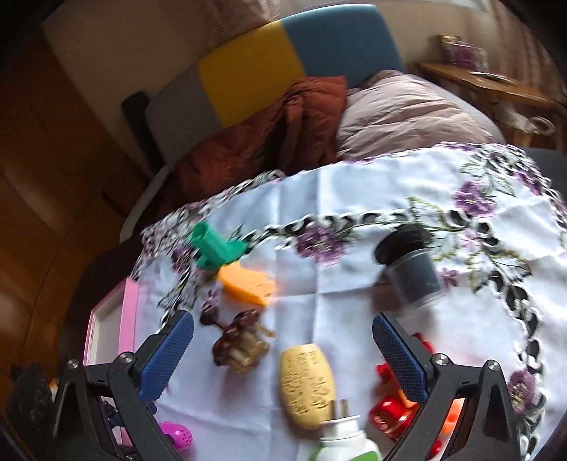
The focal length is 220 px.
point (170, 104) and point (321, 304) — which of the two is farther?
point (170, 104)

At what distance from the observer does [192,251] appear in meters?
0.336

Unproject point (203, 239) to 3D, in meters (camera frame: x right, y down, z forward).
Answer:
(-0.093, -0.010, 0.248)

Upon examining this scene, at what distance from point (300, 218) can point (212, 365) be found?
20.8 cm

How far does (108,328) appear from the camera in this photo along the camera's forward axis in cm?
32.0

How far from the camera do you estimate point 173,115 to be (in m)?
0.743

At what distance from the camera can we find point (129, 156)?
1152mm

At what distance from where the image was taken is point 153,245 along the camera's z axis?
0.401 meters

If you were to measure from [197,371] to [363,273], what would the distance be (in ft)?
0.685

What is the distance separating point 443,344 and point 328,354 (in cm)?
10.4

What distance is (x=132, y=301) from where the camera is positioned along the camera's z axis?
314 mm

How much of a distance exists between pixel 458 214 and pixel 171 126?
1.045 m

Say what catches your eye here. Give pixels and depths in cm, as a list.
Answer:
- yellow case (308, 383): 14.1 cm
- dark jar (413, 273): 14.7 cm
- brown comb (236, 346): 17.4 cm

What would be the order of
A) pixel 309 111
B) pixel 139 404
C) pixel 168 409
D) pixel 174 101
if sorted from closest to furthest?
pixel 139 404, pixel 168 409, pixel 309 111, pixel 174 101

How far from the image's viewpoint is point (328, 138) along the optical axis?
18.03 inches

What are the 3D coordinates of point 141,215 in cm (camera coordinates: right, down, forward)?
(-62.5, -14.6, 81.9)

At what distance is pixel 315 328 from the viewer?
191mm

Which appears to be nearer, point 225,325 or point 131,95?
point 225,325
